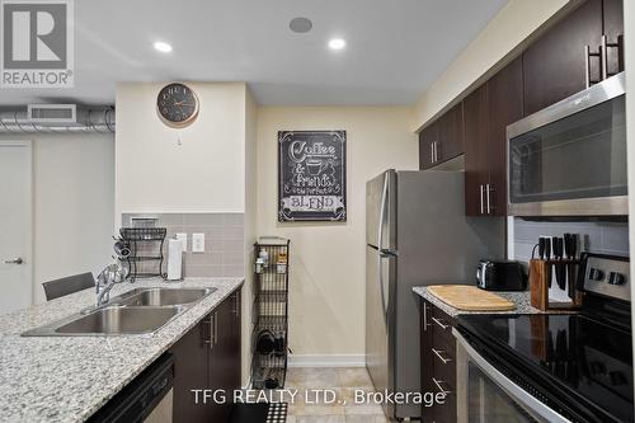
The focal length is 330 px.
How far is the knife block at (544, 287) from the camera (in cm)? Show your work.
Edges: (529, 295), (581, 295)
Actual size ≈ 24.9 cm
Size in the image = 581 - 529 = 52 px
Distance from the camera = focal length × actual size / size in the image = 330 × 24.9 / 52 = 158.0 cm
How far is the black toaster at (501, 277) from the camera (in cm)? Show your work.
Edges: (476, 274), (527, 276)
Actual size ≈ 30.9 cm
Size in the image = √((527 - 476)² + (276 - 274)²) = 51 px
Distance from the camera = focal length × actual size / size in the image = 330 × 30.9 / 51 = 199.9 cm
